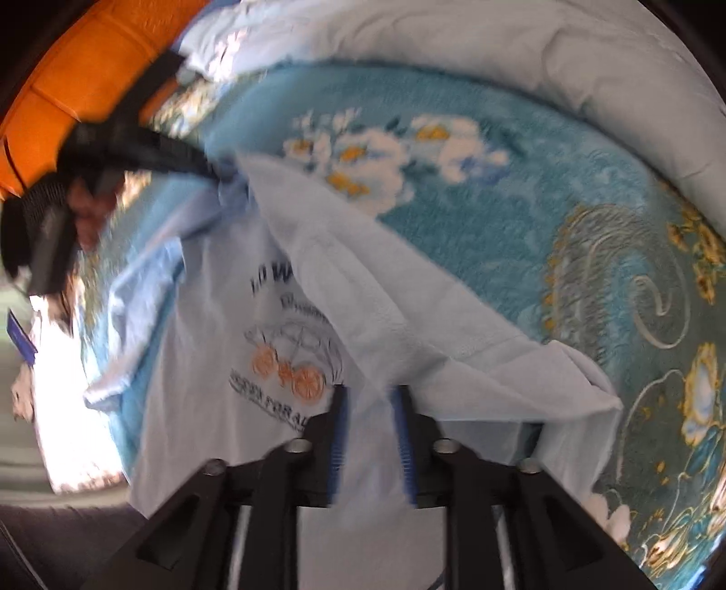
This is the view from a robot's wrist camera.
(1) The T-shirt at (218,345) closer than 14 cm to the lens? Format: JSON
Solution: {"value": false}
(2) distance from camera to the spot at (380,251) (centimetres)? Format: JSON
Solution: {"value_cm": 16.5}
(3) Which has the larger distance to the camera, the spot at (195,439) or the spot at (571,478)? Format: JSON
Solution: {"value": "spot at (195,439)"}
